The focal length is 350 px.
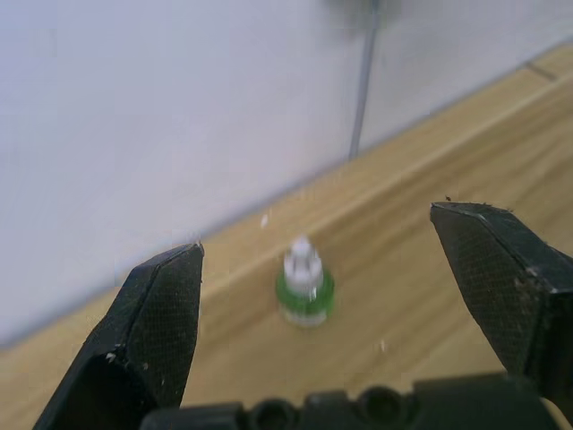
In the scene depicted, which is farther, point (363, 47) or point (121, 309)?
point (363, 47)

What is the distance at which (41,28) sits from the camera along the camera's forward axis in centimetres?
16.8

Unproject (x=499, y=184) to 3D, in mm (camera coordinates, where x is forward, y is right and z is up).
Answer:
(352, 215, 30)

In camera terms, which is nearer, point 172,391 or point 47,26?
point 172,391

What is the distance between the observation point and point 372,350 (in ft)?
0.84

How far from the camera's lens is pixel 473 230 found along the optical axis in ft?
0.27

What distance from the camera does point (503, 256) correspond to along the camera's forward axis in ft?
0.23

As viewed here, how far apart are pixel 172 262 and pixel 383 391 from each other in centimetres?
5.5

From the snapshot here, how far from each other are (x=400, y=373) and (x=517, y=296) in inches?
8.30

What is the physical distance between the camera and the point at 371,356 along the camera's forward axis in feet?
0.83

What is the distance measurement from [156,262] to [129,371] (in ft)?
0.10

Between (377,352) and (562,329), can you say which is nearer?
(562,329)

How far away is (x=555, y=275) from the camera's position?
62 mm

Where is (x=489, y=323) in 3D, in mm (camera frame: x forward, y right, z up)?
(76, 44, -24)

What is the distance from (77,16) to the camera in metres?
0.17

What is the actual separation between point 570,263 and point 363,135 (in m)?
0.32

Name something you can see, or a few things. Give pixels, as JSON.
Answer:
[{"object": "bottle", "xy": [305, 292]}]

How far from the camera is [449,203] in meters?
0.10
